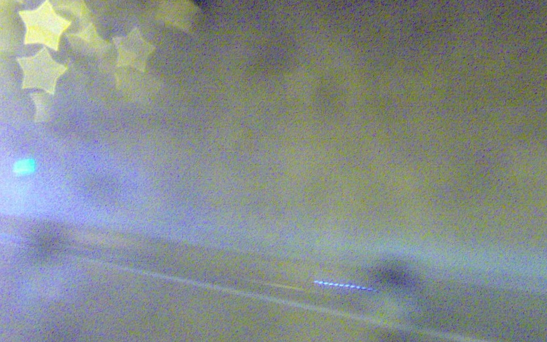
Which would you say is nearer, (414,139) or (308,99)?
(414,139)

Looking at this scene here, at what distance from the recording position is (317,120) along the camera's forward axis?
808cm

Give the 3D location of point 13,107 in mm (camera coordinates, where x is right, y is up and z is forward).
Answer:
(-6982, 1671, 15517)

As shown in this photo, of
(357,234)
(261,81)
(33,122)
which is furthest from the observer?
(33,122)

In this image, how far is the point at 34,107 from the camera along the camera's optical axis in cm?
1444

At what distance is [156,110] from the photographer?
1079 centimetres

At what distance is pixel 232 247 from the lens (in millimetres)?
9063

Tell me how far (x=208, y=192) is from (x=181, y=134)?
4.02ft

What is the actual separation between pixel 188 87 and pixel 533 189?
615 cm

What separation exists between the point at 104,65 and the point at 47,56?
93.7 inches

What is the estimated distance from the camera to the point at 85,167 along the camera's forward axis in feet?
42.3

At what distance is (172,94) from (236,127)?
1803 mm

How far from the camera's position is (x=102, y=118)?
12309 millimetres

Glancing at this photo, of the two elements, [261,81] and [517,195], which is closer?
[517,195]

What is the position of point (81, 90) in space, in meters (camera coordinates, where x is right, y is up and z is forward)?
(-4.25, 1.74, 12.74)

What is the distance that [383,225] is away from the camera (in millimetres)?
7219

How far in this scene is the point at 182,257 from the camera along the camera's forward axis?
10.3 m

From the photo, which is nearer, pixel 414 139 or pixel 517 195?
pixel 517 195

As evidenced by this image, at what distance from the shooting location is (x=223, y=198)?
372 inches

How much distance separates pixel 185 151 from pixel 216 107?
1156 mm

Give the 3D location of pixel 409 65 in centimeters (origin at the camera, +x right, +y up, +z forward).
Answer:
(170, 127, 692)

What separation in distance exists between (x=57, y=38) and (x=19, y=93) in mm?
3071

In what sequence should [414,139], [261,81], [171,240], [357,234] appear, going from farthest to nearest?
[171,240], [261,81], [357,234], [414,139]
